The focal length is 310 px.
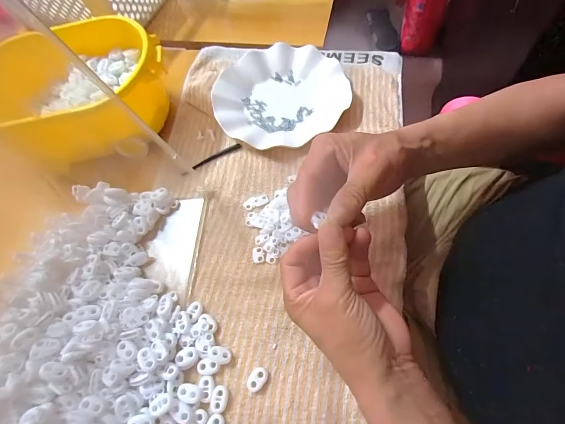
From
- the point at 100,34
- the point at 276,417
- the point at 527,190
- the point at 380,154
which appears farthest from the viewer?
the point at 100,34

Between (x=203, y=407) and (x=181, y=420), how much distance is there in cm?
2.1

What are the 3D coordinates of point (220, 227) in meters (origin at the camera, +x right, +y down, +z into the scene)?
(-0.074, 0.018, 0.371)

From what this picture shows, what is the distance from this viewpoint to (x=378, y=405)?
21.5cm

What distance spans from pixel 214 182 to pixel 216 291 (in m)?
0.139

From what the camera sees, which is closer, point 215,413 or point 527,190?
point 215,413

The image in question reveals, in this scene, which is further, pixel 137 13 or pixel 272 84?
pixel 137 13

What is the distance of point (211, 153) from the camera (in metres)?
0.424

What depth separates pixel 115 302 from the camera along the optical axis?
31.5 centimetres

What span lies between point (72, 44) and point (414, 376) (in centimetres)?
55.8

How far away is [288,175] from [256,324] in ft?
0.587

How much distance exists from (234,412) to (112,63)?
45.0 centimetres

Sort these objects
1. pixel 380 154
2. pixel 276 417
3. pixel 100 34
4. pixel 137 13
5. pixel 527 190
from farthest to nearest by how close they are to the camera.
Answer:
pixel 137 13 > pixel 100 34 > pixel 527 190 > pixel 276 417 > pixel 380 154

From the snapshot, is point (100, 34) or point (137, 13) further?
point (137, 13)

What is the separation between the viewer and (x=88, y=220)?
1.160 feet

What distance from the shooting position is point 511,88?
1.085 ft

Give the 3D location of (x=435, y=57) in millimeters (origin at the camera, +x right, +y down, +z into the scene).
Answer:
(585, -591, 1183)

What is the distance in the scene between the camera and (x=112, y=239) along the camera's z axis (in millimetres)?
354

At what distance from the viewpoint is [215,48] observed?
0.506m

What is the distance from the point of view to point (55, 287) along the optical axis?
31.4cm

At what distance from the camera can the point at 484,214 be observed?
39.7 cm

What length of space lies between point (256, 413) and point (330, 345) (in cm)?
12.3

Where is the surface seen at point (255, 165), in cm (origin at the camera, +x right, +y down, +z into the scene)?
(-3.6, -6.1, 40.1)
